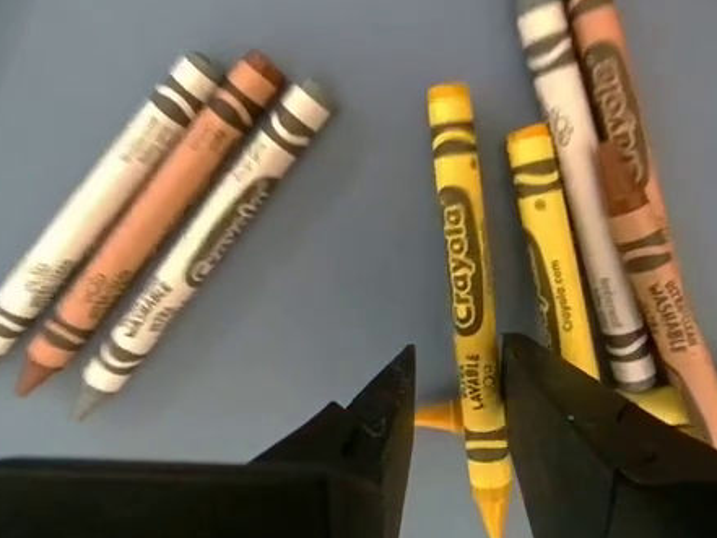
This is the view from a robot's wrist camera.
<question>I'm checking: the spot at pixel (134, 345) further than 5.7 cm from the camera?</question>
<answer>Yes.</answer>
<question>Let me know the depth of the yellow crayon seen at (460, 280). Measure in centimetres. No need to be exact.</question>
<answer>10 cm.</answer>
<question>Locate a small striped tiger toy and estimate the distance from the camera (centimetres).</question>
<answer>Not in the image.</answer>
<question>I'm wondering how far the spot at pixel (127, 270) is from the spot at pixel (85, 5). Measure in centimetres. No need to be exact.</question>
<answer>5 cm.</answer>
